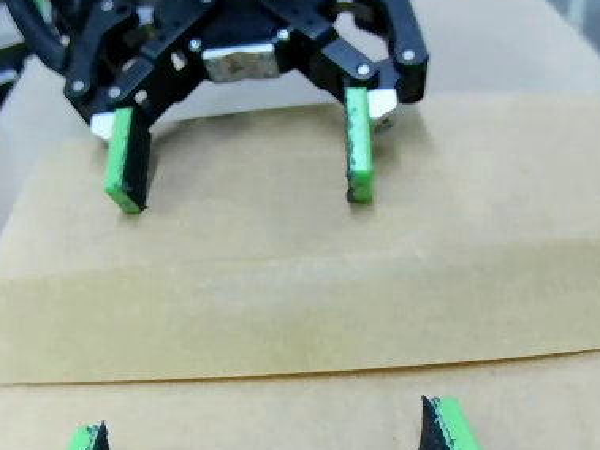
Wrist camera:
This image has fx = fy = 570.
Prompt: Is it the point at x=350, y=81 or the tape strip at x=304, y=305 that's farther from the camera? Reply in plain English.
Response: Looks like the point at x=350, y=81.

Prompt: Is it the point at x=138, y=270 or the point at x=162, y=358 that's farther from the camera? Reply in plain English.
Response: Looks like the point at x=138, y=270.

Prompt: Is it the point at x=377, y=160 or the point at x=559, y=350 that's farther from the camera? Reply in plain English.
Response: Looks like the point at x=377, y=160.

